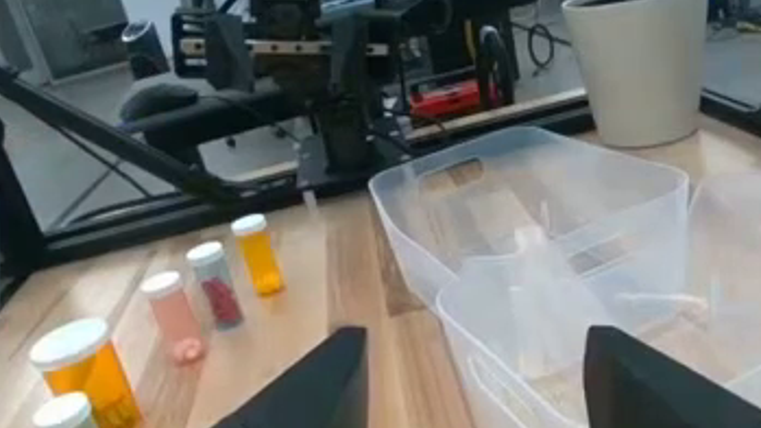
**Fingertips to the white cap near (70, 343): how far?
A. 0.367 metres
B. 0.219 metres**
A

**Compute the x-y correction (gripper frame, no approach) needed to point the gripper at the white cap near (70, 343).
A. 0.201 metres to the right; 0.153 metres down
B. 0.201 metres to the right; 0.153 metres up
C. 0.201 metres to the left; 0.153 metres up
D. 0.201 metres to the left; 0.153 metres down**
D

